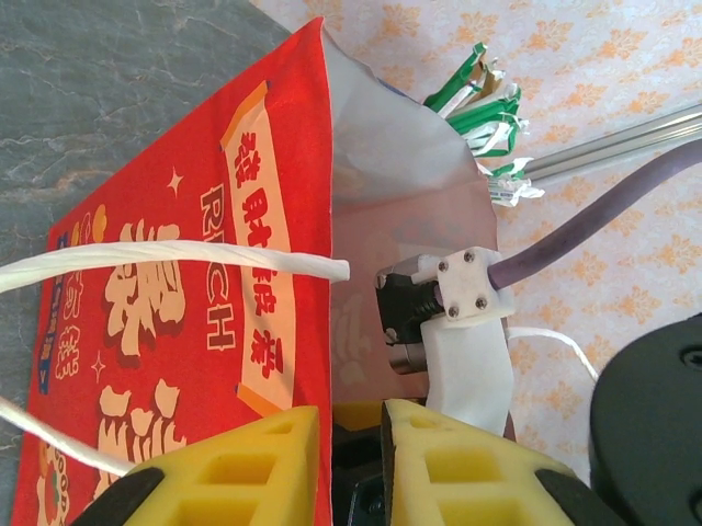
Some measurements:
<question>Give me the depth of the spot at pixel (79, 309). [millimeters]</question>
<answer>about 242mm</answer>
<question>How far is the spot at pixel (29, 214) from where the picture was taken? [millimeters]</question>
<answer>about 296mm</answer>
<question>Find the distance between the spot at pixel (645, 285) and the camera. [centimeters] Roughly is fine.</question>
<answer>about 65cm</answer>
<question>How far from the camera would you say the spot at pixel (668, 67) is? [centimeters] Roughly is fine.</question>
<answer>about 57cm</answer>
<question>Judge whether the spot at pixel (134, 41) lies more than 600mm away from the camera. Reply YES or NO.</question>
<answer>NO</answer>
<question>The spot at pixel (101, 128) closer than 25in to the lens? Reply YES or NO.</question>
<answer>YES</answer>
